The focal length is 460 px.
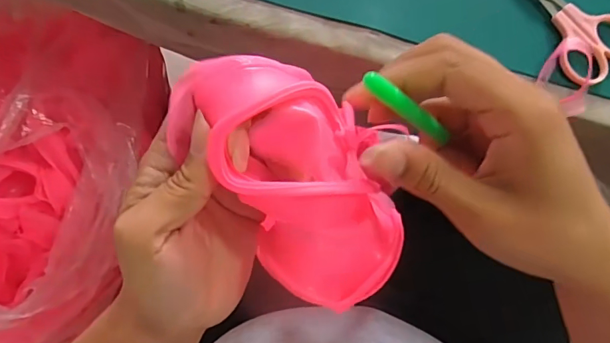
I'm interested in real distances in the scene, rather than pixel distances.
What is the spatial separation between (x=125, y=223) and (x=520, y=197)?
6.54 inches

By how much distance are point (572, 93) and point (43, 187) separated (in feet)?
1.752

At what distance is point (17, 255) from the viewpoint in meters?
0.516

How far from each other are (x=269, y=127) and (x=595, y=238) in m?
0.148

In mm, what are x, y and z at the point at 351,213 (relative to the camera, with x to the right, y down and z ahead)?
(22, 20, 222)

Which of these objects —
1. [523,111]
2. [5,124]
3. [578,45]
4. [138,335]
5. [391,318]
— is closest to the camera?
[523,111]

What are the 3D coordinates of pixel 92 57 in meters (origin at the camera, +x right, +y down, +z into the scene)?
(-0.269, -0.144, 0.578)

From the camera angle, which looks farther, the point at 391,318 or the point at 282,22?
the point at 391,318

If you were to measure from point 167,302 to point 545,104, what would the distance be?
6.98 inches

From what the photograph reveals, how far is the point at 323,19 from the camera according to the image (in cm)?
32.9

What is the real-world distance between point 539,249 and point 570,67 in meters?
0.178

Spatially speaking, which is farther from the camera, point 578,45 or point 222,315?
point 578,45

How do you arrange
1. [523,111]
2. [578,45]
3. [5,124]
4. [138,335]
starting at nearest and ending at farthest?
[523,111], [138,335], [578,45], [5,124]

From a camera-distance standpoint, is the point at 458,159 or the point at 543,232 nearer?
the point at 543,232

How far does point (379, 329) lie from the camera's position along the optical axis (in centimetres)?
35.6

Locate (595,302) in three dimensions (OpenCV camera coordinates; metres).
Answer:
(0.136, 0.061, 0.214)

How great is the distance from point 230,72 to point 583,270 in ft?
0.579

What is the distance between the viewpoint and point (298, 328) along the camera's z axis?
1.181 ft

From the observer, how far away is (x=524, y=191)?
19.4 cm

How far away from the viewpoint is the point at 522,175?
0.192 metres

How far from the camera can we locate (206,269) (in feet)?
0.711

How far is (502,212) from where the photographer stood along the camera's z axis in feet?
0.639

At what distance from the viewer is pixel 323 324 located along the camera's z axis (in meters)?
0.361
